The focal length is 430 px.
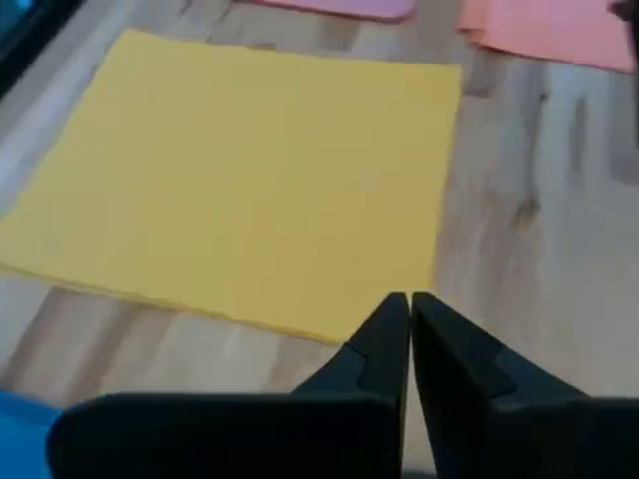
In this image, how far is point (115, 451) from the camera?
0.125 feet

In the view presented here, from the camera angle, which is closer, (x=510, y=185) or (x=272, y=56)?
(x=510, y=185)

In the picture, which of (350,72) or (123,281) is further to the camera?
(350,72)

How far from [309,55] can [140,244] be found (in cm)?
23.8

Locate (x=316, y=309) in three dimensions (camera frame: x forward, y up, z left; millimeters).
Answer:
(298, -48, 2)

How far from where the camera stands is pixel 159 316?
306 millimetres

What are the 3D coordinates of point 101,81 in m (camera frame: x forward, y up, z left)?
(0.421, 0.146, 0.200)

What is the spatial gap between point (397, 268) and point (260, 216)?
0.11 meters

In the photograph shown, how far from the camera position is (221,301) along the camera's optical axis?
30.5 cm

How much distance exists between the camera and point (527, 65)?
0.40 meters

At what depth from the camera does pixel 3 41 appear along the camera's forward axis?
431mm

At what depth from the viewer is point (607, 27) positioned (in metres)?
0.39

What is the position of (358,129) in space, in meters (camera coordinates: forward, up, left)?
(0.368, 0.094, -0.034)

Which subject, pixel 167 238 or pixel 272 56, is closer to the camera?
pixel 167 238

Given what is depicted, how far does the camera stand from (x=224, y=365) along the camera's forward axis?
0.29m

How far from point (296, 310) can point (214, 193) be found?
119mm

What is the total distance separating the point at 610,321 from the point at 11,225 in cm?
44.7

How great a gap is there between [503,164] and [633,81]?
166mm

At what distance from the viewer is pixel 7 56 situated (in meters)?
0.42

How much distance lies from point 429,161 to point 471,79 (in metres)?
0.11

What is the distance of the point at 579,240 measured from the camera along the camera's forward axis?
0.31 metres
